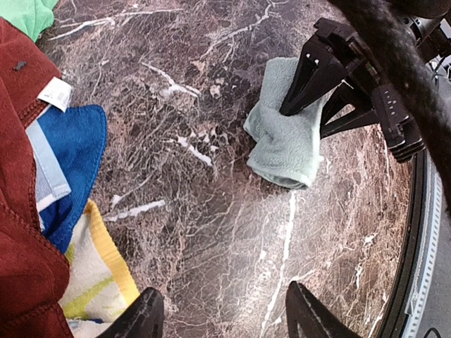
Which vertical rule-of-thirds line is the blue towel seen at x=75, y=132 nearer to: left or right?
Options: left | right
=> left
Would turning the camera left swing it toward or away from the maroon towel seen at x=27, y=70?
Options: away from | toward
=> toward
